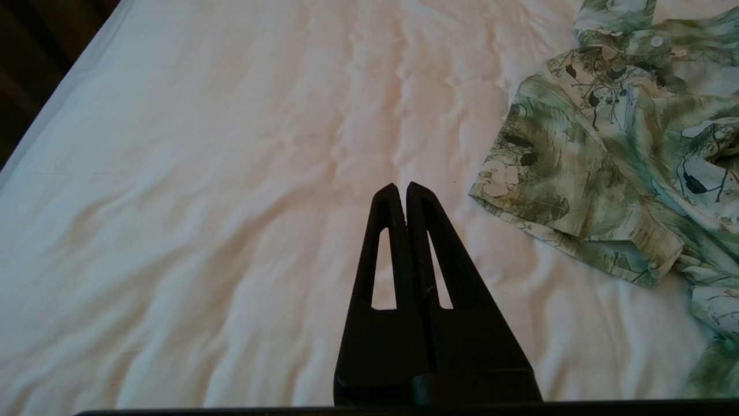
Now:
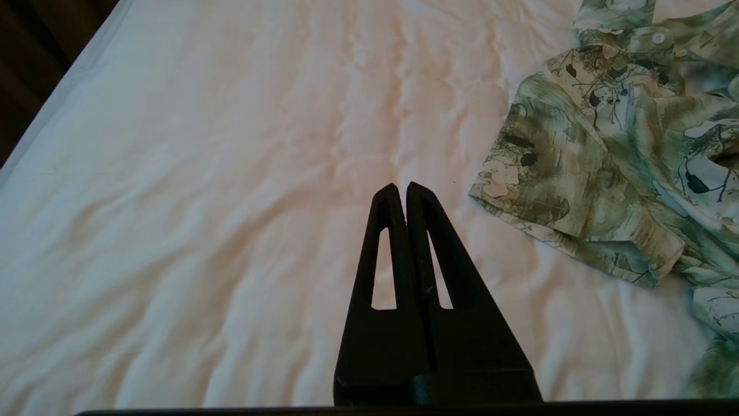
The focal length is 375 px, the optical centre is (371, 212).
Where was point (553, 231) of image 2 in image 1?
[553, 230]
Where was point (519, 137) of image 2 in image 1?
[519, 137]
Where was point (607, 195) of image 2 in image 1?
[606, 195]
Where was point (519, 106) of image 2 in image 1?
[519, 106]
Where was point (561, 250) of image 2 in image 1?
[561, 249]
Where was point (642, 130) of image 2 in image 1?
[641, 131]
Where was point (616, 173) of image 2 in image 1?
[615, 172]
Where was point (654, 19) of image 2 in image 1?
[654, 21]
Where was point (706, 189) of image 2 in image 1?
[704, 190]
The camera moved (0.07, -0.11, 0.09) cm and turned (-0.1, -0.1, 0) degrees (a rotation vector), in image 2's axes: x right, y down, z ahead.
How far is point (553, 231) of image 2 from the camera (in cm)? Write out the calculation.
Match in image 1: (553, 230)
Lens distortion: small
Corrected for the turn = (553, 230) rotated by (0.1, 0.1, 0) degrees = (554, 229)
Disparity in y = 229 - 231 = -2 px, too small to triangulate
Estimated depth ~ 33.6 cm
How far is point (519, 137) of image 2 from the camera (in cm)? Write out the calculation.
Match in image 1: (519, 137)
Lens distortion: small
Corrected for the turn = (519, 137) rotated by (0.1, 0.1, 0) degrees = (520, 136)
Disparity in x = 520 - 519 = 1 px, too small to triangulate
Estimated depth ~ 39.3 cm
